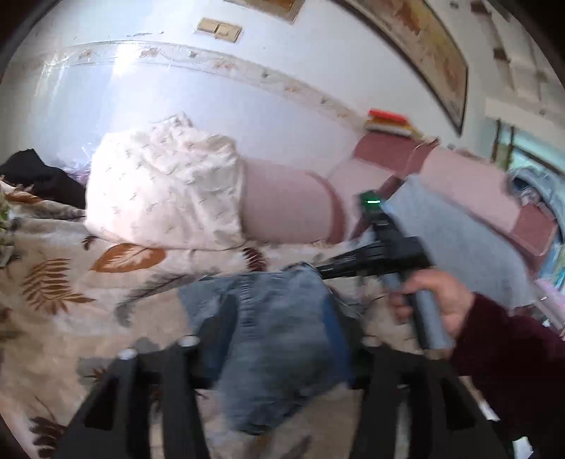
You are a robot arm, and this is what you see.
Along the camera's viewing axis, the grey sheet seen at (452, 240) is 51.6 centimetres out.
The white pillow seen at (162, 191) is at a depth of 39.9 centimetres.
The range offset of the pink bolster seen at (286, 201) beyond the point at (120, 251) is 29.9 centimetres.
